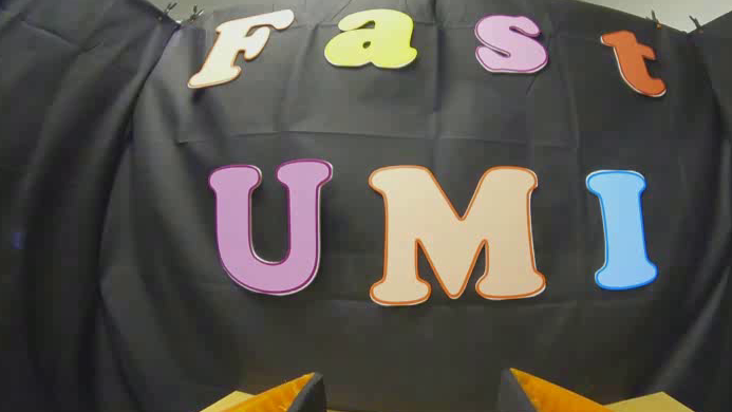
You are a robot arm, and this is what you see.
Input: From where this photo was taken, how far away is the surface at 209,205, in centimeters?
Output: 70.4 centimeters.
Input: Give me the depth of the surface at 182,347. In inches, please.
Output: 27.5 inches.
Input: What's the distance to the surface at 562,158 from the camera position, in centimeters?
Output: 61.0 centimeters.
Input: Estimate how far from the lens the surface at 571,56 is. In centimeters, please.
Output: 64.4 centimeters.
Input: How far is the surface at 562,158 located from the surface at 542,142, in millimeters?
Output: 58 millimeters.
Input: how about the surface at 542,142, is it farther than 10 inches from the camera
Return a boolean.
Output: True
